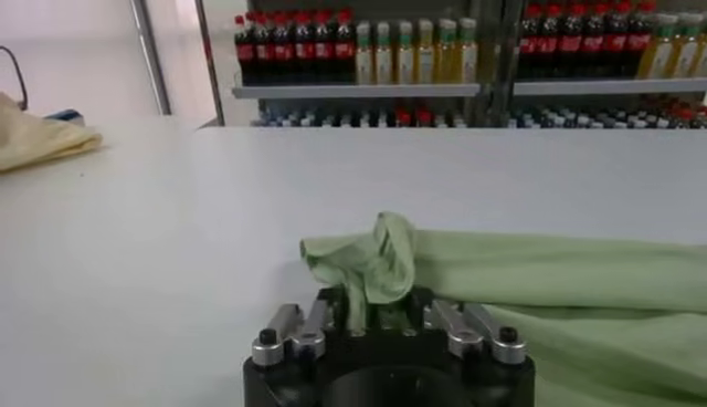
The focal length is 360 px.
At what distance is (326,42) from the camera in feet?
3.564

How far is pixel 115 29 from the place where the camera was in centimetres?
185.7

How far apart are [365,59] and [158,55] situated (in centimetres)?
151.9

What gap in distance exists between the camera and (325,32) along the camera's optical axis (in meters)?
1.086

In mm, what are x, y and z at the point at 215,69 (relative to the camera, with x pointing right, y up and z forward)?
(-522, 508, 1348)

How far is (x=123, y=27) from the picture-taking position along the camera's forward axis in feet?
6.107

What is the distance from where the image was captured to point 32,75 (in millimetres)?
1942

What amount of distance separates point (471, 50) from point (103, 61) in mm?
1929

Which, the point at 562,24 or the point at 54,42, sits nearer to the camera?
the point at 562,24

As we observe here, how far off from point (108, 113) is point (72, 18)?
487 mm

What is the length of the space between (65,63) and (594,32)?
2420 millimetres

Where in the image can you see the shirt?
(381, 260)

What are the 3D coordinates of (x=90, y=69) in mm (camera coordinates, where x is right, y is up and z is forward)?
(-1437, 734, 1938)

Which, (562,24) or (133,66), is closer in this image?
(562,24)

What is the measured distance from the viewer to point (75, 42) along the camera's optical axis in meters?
1.867

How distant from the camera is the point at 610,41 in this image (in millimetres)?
1014

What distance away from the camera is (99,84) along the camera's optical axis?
1.981m
